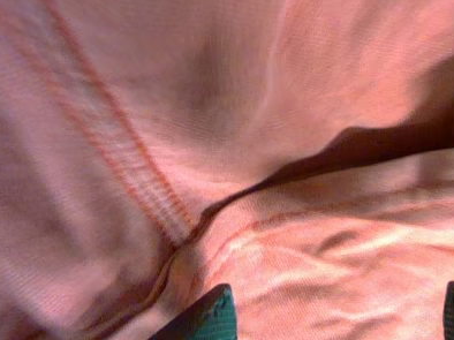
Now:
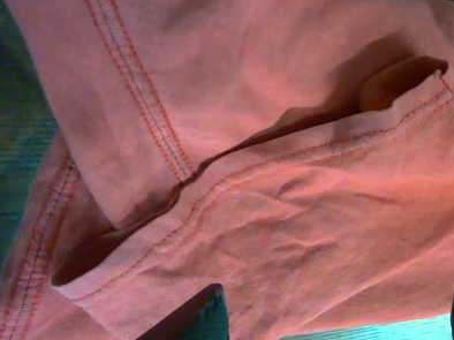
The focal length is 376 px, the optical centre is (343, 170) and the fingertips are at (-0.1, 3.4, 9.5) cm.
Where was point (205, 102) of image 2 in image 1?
[216, 129]
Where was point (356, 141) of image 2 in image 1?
out of view
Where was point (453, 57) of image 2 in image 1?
out of view
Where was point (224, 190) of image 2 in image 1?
[239, 247]
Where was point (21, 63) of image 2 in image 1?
out of view
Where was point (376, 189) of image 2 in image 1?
out of view
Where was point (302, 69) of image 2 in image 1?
[378, 70]
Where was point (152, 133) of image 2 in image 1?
[122, 179]
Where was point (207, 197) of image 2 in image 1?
[215, 261]
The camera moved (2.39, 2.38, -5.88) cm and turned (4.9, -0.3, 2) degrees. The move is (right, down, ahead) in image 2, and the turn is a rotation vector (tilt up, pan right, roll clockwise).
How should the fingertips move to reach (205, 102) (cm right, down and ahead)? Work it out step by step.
Same point in image 1: (216, 129)
Lens distortion: small
With the camera's turn undone = (216, 129) rotated by (-4.9, 0.3, -2) degrees = (218, 166)
Shift in y = 166 - 102 = 64 px
Pixels from centre = 166 - 170 = -4 px
Depth = (focal length * move down - pixels from centre * move ahead) / shift = (376 * 2.38 - (-4) * (-5.88)) / 64 = (894.88 - 23.52) / 64 = 871.36 / 64 = 13.6 cm
Right of the camera = (x - centre x) * depth / focal length = (205 - 343) * 13.6 / 376 = -5.0 cm
Down from the camera = (y - centre y) * depth / focal length = (102 - 170) * 13.6 / 376 = -2.5 cm
Offset = (right, down, depth) - fingertips = (-5.0, -2.5, 13.6) - (-0.1, 3.4, 9.5) = (-4.9, -5.9, 4.1) cm
Would closing now pinch that exact spot? no
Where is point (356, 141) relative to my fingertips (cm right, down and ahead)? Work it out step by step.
Same point in image 1: out of view, so can't triangulate
Depth ≈ 15.2 cm
Right of the camera = (x - centre x) * depth / focal length = (356 - 343) * 15.2 / 376 = 0.5 cm
Down from the camera = (y - centre y) * depth / focal length = (141 - 170) * 15.2 / 376 = -1.2 cm
Offset = (right, down, depth) - fingertips = (0.5, -1.2, 15.2) - (-0.1, 3.4, 9.5) = (0.6, -4.6, 5.7) cm
Would closing now pinch that exact spot? no
